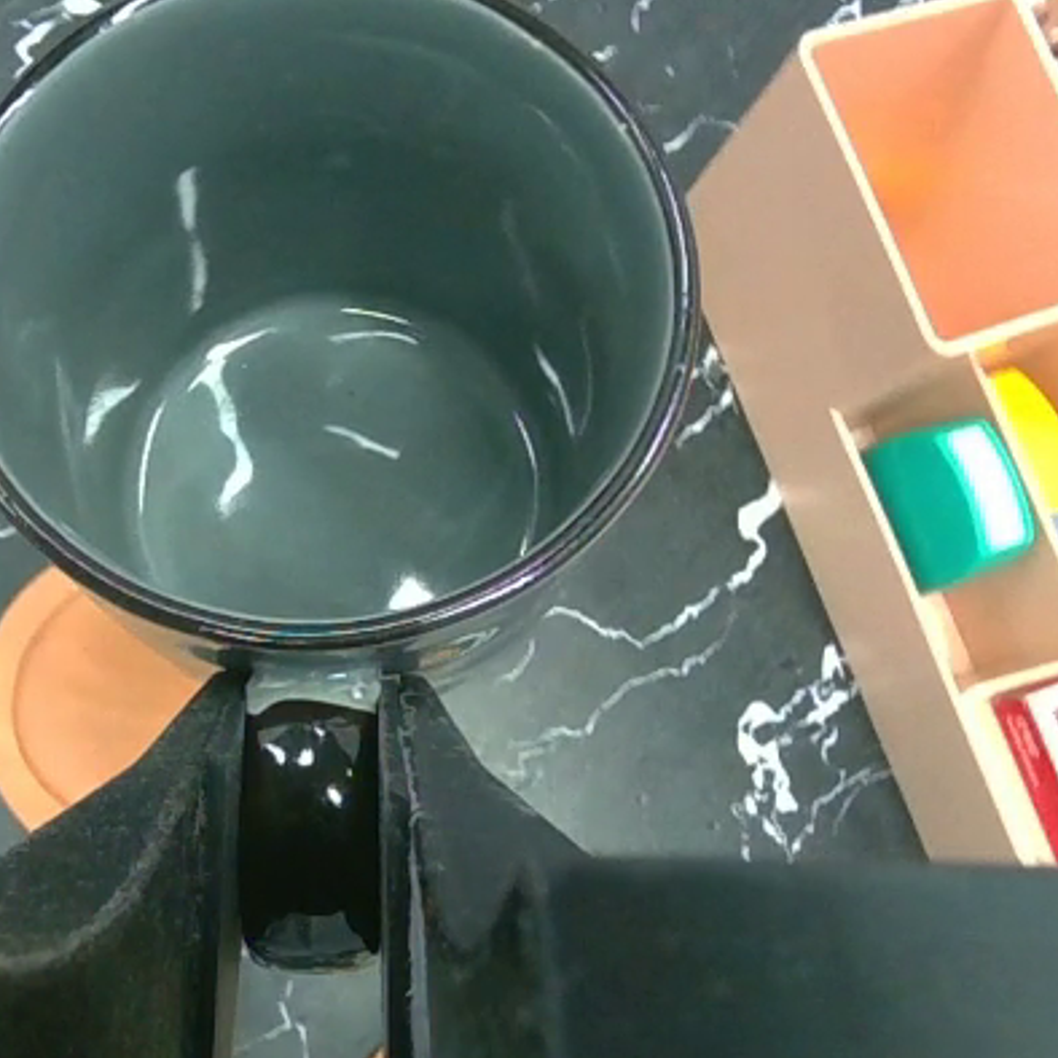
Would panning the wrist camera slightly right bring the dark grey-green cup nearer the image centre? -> no
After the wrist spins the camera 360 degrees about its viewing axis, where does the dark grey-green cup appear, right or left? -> left
